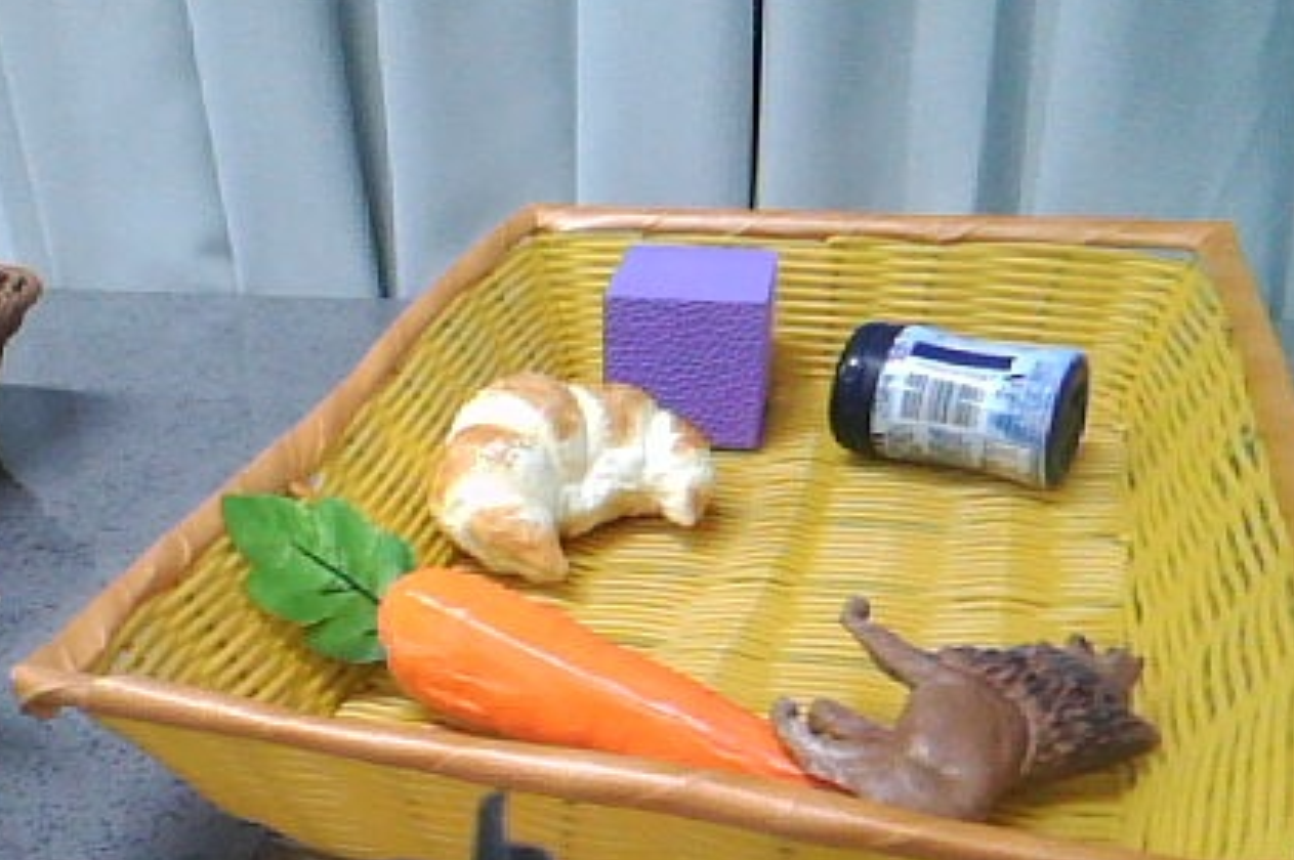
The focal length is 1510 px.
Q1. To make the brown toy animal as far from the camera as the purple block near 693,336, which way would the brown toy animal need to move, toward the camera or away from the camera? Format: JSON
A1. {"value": "away from the camera"}

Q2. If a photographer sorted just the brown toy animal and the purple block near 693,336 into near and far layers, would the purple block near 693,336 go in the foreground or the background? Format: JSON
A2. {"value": "the background"}

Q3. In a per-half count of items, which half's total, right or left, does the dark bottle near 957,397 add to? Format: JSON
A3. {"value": "right"}

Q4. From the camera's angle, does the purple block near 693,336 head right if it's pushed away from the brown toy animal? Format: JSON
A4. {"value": "no"}

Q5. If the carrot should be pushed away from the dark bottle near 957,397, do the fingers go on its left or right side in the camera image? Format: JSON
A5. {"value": "right"}

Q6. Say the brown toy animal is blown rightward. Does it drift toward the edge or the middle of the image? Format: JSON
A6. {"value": "the edge"}

